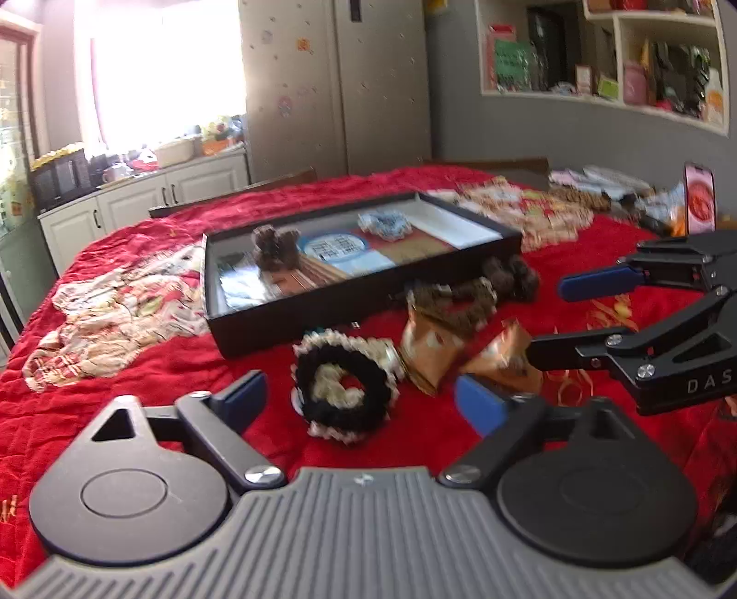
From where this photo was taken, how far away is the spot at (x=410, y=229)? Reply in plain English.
The spot at (x=410, y=229) lies at roughly 44.4 cm from the camera.
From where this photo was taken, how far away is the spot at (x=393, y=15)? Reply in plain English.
The spot at (x=393, y=15) lies at roughly 126.8 cm from the camera.
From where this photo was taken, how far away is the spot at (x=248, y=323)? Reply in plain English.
The spot at (x=248, y=323) lies at roughly 25.1 cm from the camera.
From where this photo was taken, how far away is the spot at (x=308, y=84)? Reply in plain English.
The spot at (x=308, y=84) lies at roughly 132.0 cm from the camera.
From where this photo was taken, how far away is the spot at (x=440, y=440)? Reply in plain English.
The spot at (x=440, y=440) lies at roughly 18.0 cm from the camera.
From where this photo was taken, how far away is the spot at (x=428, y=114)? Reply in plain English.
The spot at (x=428, y=114) lies at roughly 158.5 cm from the camera.
